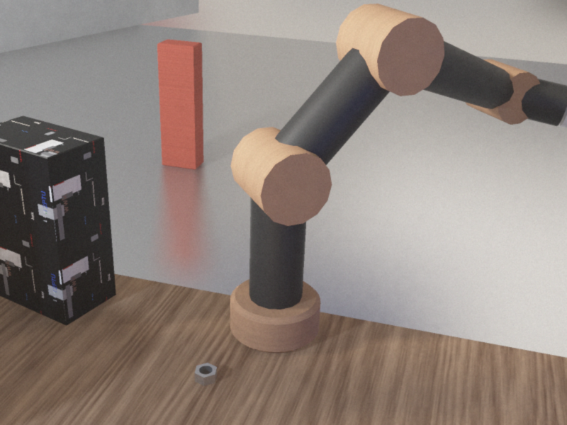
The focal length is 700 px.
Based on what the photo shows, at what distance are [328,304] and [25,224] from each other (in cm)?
125.5

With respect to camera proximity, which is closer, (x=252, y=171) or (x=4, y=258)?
(x=252, y=171)

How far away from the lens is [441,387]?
55.5cm

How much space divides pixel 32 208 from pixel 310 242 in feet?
5.036

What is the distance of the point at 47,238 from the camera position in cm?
58.0

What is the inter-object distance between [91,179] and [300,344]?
8.81 inches

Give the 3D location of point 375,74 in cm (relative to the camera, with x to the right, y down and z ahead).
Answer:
(6.9, -10.3, 52.1)

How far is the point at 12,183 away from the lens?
579mm

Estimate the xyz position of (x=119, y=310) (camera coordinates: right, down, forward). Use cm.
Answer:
(-14.8, 8.9, 63.6)

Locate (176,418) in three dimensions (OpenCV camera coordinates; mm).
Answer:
(-78, 150, 511)

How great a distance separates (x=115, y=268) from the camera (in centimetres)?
190.6

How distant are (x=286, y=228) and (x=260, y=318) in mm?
80

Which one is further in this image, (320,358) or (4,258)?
(4,258)

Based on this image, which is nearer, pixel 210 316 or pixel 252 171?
pixel 252 171

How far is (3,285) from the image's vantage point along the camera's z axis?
640mm

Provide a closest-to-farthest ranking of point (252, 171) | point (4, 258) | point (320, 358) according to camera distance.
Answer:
point (252, 171)
point (320, 358)
point (4, 258)

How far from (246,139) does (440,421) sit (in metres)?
0.261

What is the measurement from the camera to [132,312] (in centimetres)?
63.4

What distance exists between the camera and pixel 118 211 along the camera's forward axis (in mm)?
2229

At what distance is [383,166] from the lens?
2672 millimetres

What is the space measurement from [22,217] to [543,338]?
1408mm

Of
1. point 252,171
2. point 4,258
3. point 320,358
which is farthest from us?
point 4,258

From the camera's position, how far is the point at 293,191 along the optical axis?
52.9 centimetres
